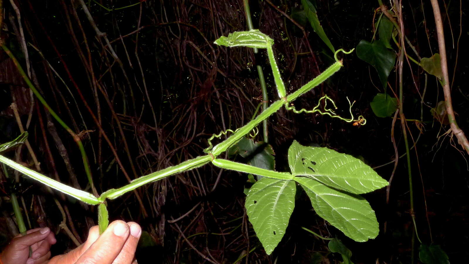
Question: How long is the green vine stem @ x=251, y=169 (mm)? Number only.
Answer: 65

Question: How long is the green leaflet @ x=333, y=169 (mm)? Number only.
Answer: 94

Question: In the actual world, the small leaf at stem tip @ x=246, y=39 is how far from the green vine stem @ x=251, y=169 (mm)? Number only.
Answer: 149

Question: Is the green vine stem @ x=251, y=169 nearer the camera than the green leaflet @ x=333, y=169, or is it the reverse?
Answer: green vine stem

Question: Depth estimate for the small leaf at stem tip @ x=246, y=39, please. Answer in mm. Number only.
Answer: 344

